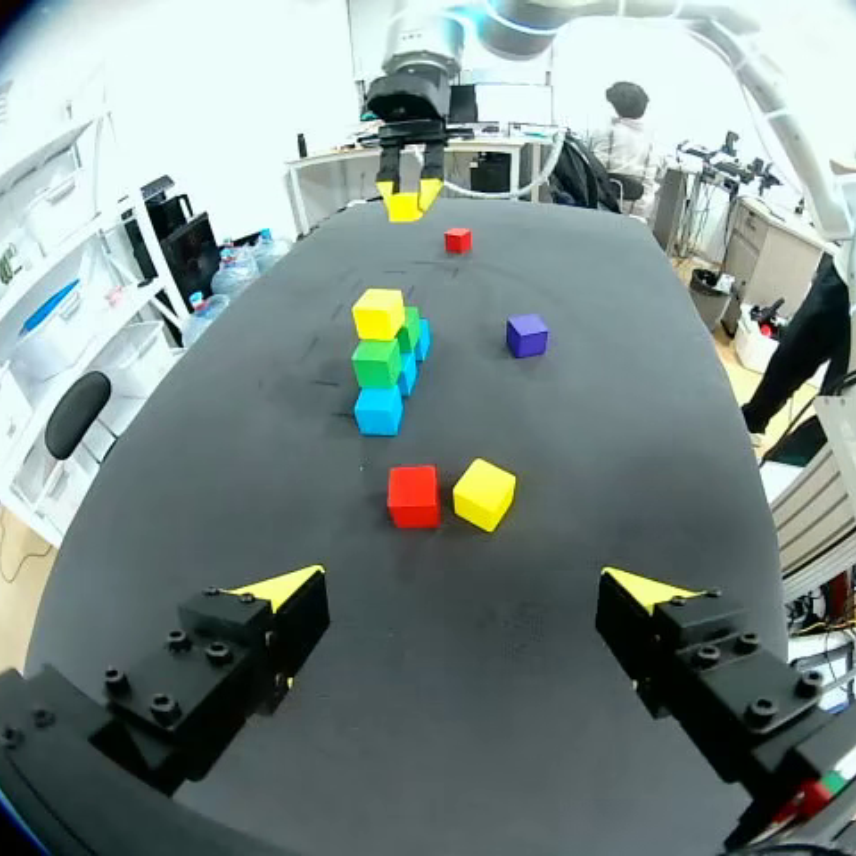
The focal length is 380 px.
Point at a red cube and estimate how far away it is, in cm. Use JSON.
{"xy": [414, 500], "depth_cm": 23.5}
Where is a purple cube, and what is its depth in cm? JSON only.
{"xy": [525, 329], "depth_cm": 34.4}
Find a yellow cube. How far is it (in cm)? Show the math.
Position in the image: (482, 494)
Edge pixels: (469, 522), (496, 468)
Apparent size = √((496 − 469)² + (522 − 468)²) = 60 px
Physical size ≈ 4.0 cm
Depth = focal length × physical size / apparent size = 380 × 4.0 / 60 = 25.3 cm
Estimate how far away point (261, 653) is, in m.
0.06
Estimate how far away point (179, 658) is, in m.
0.05
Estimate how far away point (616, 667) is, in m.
0.18
